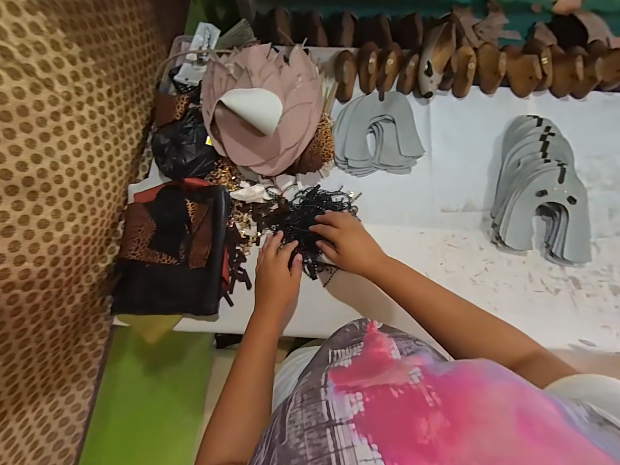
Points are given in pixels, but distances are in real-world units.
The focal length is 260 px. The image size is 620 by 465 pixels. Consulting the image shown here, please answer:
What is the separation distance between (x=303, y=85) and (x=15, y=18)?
384mm

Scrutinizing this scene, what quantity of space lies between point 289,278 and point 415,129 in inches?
16.95

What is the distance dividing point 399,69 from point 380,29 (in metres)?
0.19

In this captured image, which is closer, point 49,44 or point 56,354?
point 49,44

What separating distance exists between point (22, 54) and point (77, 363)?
1.697ft

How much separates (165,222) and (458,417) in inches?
21.42

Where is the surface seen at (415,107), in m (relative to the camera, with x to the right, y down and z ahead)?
(0.246, -0.291, 0.606)

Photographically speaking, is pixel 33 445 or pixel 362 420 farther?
pixel 33 445

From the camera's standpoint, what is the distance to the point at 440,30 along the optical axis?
0.56m

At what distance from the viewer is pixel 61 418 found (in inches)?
18.88

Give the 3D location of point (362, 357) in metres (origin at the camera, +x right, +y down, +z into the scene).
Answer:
(0.055, 0.133, 0.275)

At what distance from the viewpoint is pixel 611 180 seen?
0.55m

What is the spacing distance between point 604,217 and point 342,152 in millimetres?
539

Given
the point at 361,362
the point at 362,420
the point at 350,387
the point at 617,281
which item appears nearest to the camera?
the point at 362,420

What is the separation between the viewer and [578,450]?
0.15 meters

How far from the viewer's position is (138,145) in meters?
0.56

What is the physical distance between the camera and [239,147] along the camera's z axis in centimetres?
49.6

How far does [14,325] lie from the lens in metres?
0.36

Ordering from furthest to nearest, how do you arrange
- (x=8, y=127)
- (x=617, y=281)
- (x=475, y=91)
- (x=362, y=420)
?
(x=475, y=91) → (x=617, y=281) → (x=8, y=127) → (x=362, y=420)

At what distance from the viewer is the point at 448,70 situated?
1.920ft

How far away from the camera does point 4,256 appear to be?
0.33m

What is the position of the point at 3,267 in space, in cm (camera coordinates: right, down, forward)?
(-39.2, 4.4, 33.4)

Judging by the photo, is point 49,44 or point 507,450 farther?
point 49,44
